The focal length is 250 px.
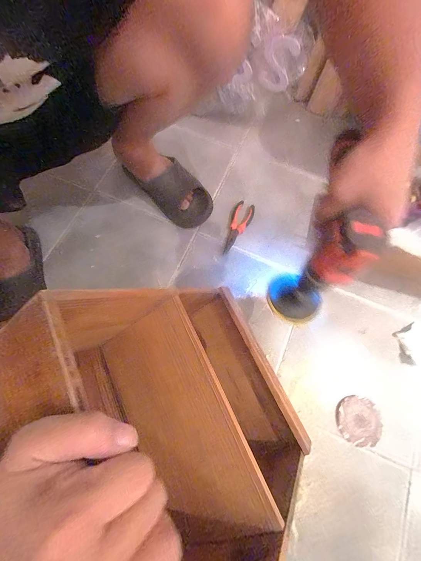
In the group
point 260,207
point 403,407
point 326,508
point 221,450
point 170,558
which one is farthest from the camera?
point 260,207

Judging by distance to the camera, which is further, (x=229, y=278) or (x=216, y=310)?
(x=229, y=278)

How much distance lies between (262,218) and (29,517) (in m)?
0.64

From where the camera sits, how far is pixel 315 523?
43.9cm

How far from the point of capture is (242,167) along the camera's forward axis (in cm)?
72.0

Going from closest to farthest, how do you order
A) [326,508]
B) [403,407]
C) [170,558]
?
[170,558] < [326,508] < [403,407]

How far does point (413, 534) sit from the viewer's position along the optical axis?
0.45m

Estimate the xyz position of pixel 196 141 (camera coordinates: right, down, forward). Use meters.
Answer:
(-0.040, -0.409, 0.719)

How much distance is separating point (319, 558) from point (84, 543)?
53.6cm

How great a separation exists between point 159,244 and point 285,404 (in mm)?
447

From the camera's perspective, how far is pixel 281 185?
2.296 feet

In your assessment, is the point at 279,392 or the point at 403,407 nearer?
the point at 279,392

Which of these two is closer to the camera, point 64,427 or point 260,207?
point 64,427

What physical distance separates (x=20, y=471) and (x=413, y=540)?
2.252ft

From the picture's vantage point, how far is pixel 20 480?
0.13m

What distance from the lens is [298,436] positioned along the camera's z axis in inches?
15.02

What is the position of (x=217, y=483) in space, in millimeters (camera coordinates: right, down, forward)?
(8, 238, 287)

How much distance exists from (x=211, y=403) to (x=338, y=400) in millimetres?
354

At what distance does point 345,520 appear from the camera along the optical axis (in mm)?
450

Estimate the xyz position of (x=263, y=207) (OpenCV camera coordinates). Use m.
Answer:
(0.145, -0.199, 0.663)

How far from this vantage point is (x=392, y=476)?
1.565 feet

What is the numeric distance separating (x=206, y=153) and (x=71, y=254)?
46.5cm

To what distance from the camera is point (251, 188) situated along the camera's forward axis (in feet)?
2.25
